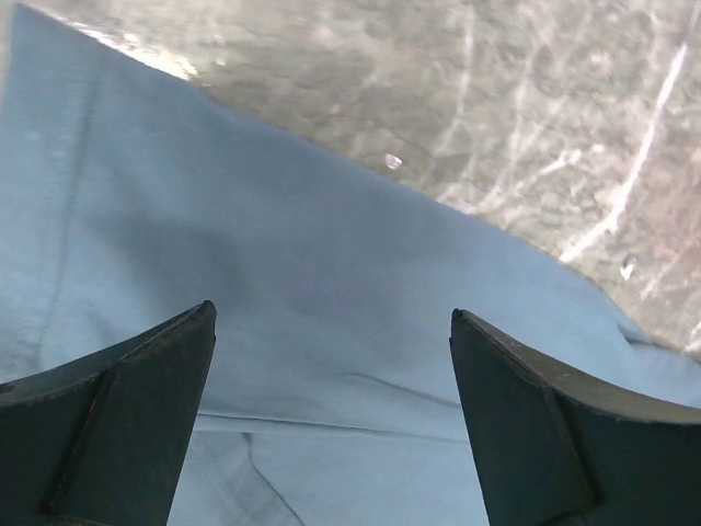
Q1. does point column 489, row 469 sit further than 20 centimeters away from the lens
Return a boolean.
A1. false

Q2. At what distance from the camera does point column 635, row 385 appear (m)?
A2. 0.307 meters

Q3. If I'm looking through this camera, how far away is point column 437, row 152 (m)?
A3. 0.203 meters

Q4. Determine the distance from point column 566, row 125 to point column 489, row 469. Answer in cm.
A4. 18.3 centimeters

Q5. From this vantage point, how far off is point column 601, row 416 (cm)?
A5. 6.0 centimeters

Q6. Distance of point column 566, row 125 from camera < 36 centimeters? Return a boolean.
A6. true

